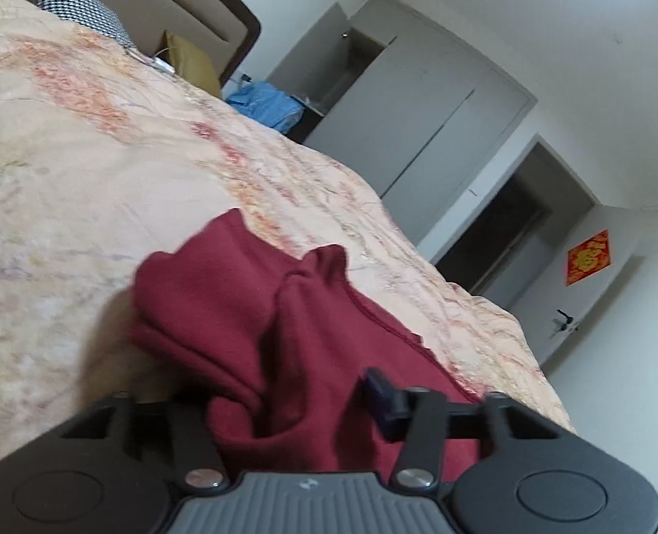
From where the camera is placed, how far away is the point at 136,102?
0.374 meters

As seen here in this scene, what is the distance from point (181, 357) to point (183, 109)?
1.948 ft

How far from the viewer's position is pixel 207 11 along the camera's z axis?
4.636 ft

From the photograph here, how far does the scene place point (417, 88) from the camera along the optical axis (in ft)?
9.051

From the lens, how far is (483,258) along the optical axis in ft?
14.125

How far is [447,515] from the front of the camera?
51 millimetres

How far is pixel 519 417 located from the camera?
0.260ft

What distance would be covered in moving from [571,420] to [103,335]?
8.438ft

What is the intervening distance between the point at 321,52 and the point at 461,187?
1.741 m

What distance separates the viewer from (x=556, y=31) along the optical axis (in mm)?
1851

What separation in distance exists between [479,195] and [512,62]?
1.328 m

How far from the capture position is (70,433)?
63mm

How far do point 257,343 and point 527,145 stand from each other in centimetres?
324.7

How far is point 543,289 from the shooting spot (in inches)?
100.90

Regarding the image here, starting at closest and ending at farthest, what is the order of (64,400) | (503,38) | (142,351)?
(64,400) < (142,351) < (503,38)

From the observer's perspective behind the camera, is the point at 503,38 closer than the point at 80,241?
No

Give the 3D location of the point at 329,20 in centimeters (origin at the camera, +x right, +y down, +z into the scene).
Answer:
(3.1, -214.4, 258.8)

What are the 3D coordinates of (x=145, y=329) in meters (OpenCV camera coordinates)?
(-0.059, 0.020, 0.104)

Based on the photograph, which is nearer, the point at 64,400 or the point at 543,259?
the point at 64,400

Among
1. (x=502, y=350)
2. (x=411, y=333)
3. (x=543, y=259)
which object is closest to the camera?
(x=411, y=333)

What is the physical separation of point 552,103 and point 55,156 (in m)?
3.490

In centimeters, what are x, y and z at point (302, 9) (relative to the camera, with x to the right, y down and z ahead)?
(-17.7, -199.6, 225.6)

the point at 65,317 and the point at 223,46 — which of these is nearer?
the point at 65,317
